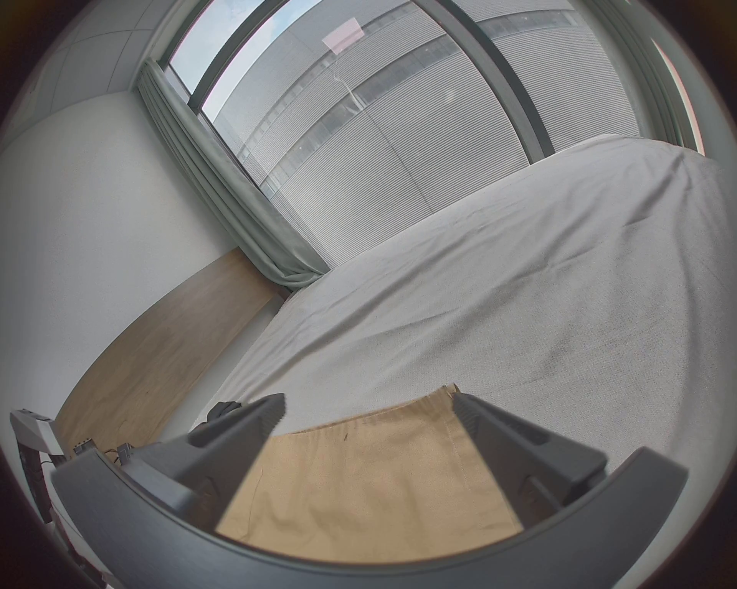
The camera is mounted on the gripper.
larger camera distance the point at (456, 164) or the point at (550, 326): the point at (456, 164)
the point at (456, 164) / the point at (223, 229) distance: 1406 mm
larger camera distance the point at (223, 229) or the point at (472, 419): the point at (223, 229)
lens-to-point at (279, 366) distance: 489 mm
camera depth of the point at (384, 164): 882 mm
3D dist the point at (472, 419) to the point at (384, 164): 1071 mm
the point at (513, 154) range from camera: 693 mm
